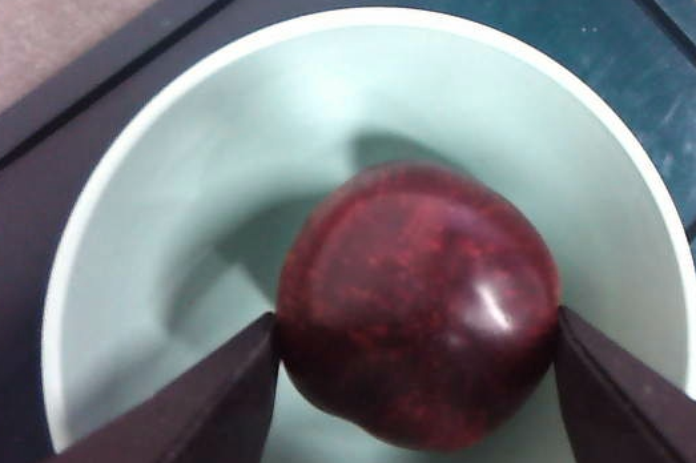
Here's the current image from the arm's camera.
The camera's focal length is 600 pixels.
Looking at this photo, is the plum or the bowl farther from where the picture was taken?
the bowl
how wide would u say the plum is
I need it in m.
0.054 meters
